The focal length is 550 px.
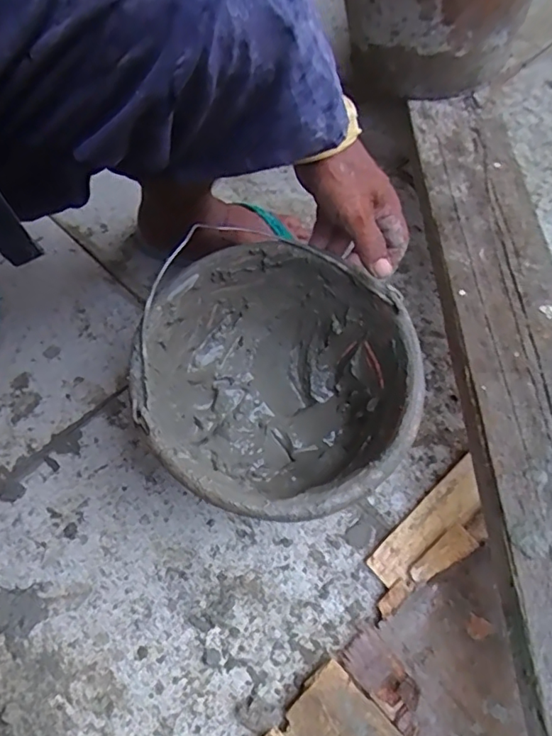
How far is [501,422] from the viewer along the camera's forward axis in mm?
462

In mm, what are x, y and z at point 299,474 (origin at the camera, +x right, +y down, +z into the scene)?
(23, 104, 539)

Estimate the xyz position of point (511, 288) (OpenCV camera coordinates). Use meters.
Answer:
(0.226, -0.076, 0.527)

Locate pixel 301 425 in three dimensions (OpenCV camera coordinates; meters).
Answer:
(0.026, 0.060, 0.566)

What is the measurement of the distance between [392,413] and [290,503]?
124 mm

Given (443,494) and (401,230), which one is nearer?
(401,230)

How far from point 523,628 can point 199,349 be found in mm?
358

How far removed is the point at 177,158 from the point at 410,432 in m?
0.26

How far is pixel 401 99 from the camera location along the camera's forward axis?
71.1cm

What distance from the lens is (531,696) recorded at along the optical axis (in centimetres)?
37.2

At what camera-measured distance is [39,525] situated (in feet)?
1.77

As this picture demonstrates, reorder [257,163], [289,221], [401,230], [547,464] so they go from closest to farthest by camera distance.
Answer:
[257,163], [547,464], [401,230], [289,221]

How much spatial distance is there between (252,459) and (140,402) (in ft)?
0.49

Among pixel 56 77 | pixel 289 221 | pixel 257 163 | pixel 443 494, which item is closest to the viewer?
pixel 56 77

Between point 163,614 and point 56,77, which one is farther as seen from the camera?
point 163,614

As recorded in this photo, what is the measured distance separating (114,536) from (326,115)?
0.42 metres

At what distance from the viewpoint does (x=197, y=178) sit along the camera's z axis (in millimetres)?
358

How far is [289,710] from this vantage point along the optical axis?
0.46m

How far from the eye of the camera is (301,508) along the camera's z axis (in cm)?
40.1

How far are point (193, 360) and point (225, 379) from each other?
0.04m

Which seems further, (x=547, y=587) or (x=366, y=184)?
(x=366, y=184)

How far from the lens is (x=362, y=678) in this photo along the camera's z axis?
1.573 ft

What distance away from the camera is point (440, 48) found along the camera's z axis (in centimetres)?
63.7
